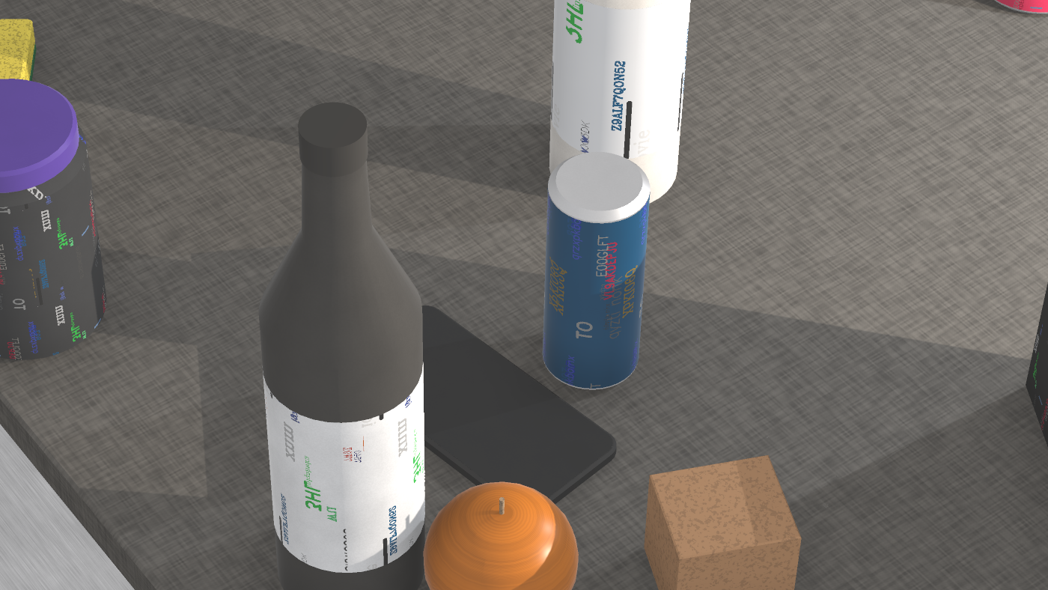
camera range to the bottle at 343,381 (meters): 1.25
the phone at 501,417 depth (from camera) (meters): 1.46
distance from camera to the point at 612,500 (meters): 1.43
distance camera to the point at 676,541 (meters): 1.34
